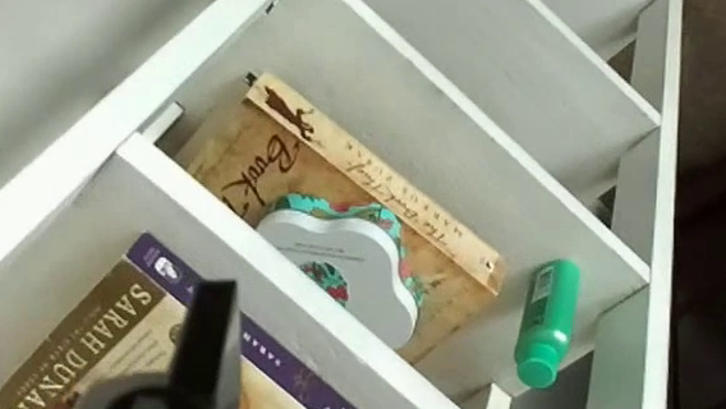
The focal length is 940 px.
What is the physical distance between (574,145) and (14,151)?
1.463 ft

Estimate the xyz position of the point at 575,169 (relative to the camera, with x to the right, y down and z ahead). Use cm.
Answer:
(17.9, -3.0, 80.1)

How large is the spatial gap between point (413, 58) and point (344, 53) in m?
0.043

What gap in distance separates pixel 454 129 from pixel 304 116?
9.2 cm

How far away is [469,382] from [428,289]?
133 mm

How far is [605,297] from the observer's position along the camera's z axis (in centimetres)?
61.0

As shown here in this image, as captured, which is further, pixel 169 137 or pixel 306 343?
pixel 169 137

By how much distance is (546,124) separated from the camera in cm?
78.7

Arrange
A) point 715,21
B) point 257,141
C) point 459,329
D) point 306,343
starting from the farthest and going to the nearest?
point 715,21
point 459,329
point 257,141
point 306,343

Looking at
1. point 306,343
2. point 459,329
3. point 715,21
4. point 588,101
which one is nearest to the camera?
point 306,343

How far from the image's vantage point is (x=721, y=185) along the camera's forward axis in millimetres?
1085

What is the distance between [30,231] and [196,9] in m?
0.512

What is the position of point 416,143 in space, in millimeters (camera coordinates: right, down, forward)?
(33, -38, 593)

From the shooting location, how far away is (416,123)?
1.923 feet

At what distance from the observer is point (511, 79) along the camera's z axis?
77.5 centimetres

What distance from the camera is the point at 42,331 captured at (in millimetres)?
454

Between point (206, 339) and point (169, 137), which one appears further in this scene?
point (169, 137)

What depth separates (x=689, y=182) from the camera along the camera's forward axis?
112.4cm

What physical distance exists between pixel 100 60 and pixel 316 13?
20.3 cm

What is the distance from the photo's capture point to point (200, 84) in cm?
62.4

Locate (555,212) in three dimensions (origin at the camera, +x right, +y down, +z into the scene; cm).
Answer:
(11.9, 0.5, 58.7)

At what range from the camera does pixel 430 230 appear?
569 mm

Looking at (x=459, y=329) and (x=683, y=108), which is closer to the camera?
(x=459, y=329)
